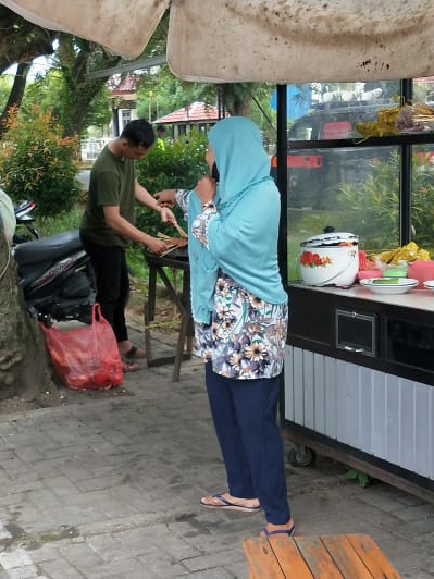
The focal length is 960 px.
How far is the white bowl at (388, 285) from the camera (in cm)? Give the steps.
Edges: (359, 283), (418, 283)
Physical size ≈ 27.0 cm
Apparent size = 418 − 359 = 59 px
Distance from the camera = focal length × physical size ÷ apparent size = 960 × 27.0 ÷ 59 = 439.3 cm
